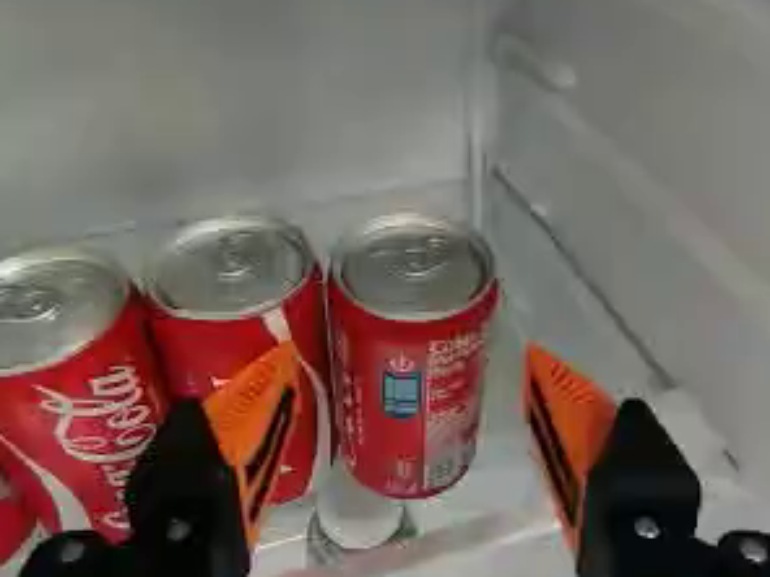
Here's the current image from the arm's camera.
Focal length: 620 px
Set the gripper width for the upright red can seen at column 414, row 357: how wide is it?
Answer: 51 millimetres.
